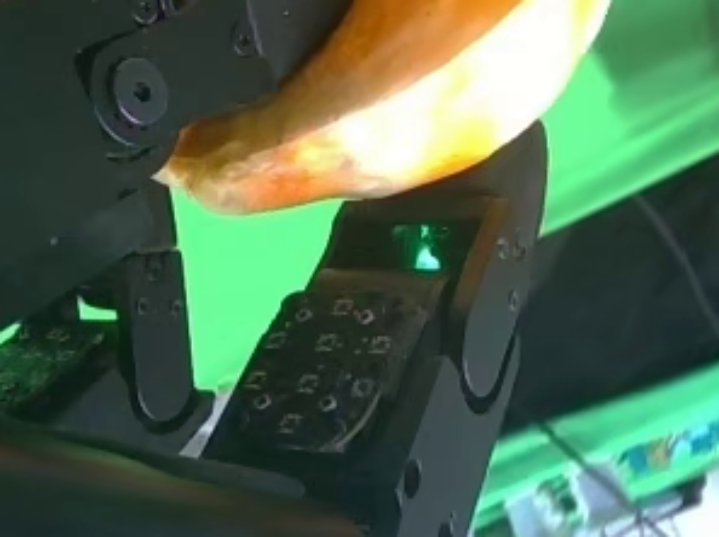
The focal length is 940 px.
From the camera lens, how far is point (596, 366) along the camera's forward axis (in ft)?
2.562

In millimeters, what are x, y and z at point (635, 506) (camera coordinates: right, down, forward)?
(234, 203, 787)

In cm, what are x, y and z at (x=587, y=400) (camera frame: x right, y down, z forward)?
(18.9, 11.0, 77.6)

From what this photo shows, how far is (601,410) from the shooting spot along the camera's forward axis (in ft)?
2.526

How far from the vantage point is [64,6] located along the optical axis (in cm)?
7.6

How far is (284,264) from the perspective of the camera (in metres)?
0.389

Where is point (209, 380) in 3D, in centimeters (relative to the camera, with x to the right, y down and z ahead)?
(-7.5, 5.7, 47.7)

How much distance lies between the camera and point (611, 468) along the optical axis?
802mm

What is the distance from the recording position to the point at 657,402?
2.482 ft

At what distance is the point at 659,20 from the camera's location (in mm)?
322

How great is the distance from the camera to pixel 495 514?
836 mm

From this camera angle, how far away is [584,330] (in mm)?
795
